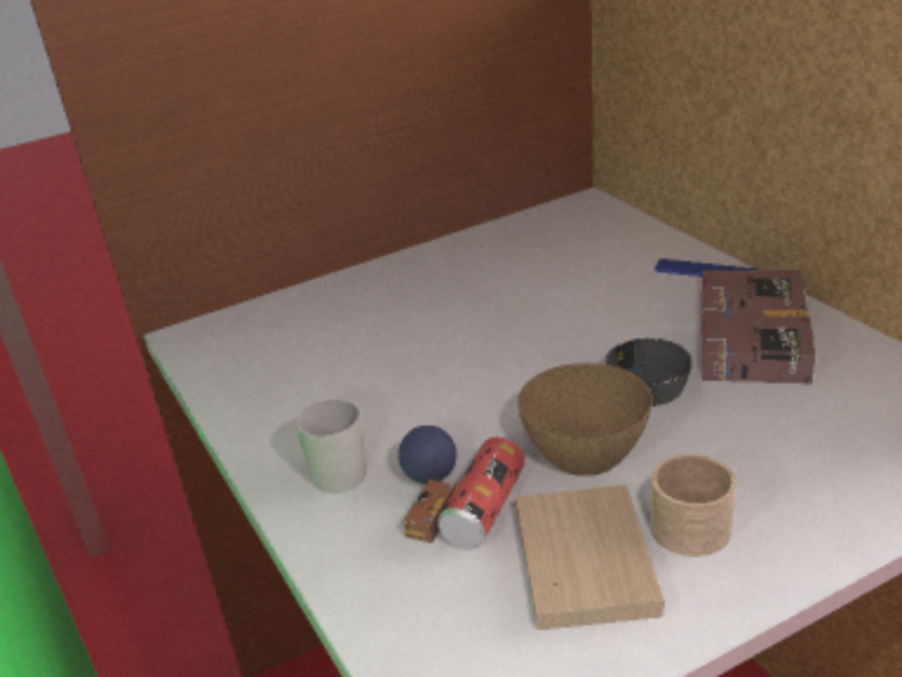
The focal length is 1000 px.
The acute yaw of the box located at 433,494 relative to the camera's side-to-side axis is 67 degrees.
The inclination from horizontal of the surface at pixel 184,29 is 90 degrees.
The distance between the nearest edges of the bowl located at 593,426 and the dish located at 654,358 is 37 mm.
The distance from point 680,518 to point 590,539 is 90 mm.
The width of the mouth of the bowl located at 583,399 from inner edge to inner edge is 145 mm.
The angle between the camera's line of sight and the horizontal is 31 degrees.
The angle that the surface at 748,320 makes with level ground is 0 degrees.
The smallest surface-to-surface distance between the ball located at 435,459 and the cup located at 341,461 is 40 mm.
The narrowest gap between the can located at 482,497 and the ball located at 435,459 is 20 mm.
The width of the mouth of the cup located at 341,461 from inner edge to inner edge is 69 mm.
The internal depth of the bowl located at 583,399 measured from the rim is 70 mm.
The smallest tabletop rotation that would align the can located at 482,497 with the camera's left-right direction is 68 degrees.
